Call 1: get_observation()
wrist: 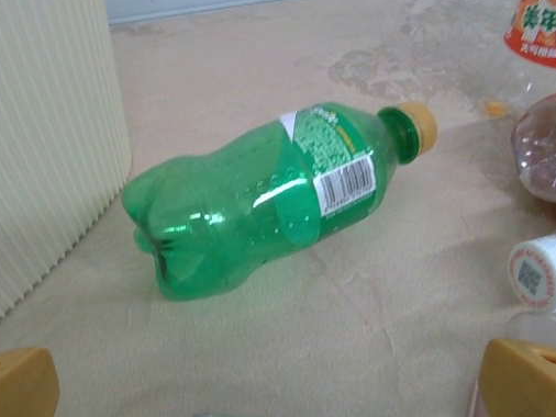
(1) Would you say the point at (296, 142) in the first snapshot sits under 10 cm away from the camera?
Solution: Nope.
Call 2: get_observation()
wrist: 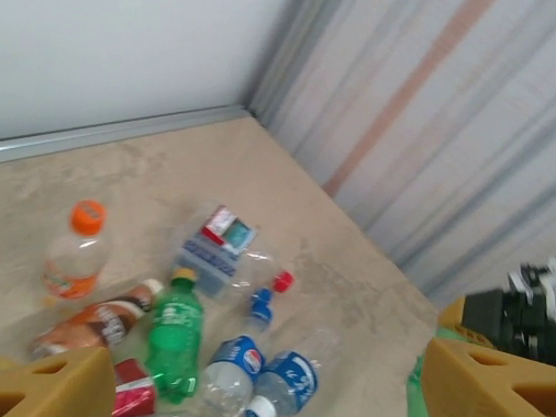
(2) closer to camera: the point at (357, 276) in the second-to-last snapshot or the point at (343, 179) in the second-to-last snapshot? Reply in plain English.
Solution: The closer one is the point at (343, 179) in the second-to-last snapshot.
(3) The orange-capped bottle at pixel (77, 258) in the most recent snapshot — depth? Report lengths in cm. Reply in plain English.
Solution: The camera is 41.6 cm from the orange-capped bottle at pixel (77, 258) in the most recent snapshot.
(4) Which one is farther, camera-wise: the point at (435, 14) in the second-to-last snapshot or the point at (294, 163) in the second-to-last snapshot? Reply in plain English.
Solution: The point at (435, 14) in the second-to-last snapshot lies farther out.
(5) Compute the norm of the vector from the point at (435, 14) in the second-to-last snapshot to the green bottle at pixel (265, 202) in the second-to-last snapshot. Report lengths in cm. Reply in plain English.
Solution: ~33.6 cm
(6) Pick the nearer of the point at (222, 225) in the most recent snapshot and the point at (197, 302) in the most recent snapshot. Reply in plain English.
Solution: Pretty sure it's the point at (197, 302) in the most recent snapshot.
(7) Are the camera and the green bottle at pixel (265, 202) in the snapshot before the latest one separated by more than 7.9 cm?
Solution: Yep.
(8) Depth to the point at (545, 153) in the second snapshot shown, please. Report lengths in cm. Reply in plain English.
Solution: Roughly 70.1 cm from the viewpoint.
